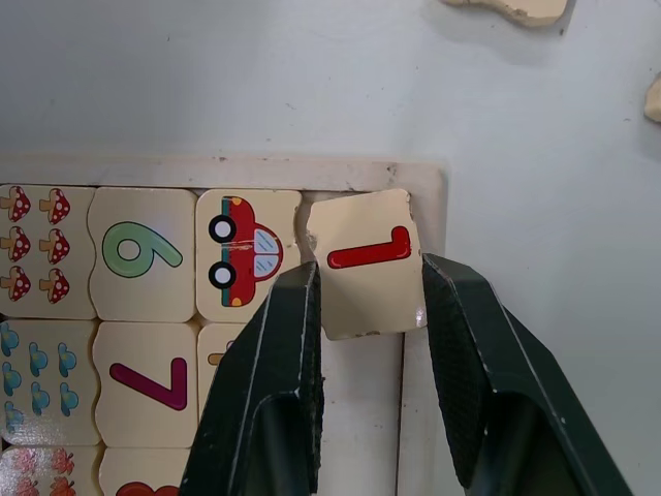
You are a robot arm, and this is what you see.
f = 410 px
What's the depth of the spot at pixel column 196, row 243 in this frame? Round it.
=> Roughly 11 centimeters from the viewpoint.
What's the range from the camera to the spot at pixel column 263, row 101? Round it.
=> Around 11 centimeters.
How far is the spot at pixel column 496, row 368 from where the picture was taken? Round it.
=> Close to 6 centimeters.
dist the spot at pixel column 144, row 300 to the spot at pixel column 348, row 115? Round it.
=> Straight line: 7 centimeters.
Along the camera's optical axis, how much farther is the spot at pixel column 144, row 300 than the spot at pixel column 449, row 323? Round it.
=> About 3 centimeters further away.
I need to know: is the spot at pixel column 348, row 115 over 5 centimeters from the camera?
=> Yes
